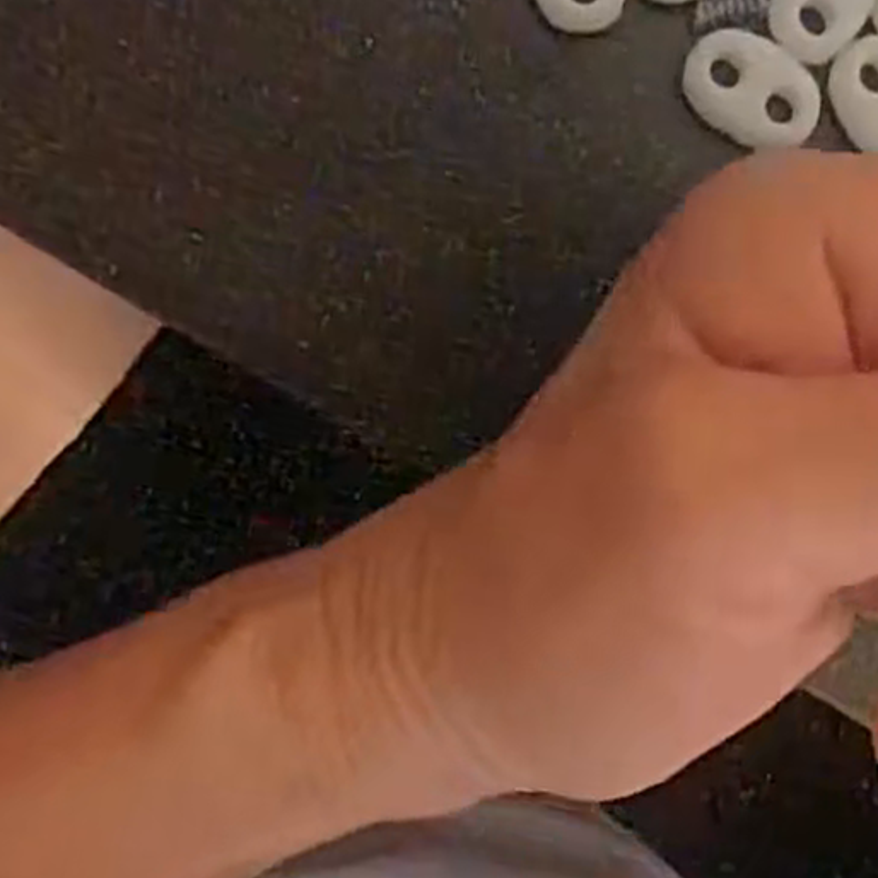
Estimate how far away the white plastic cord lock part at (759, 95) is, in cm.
20.3
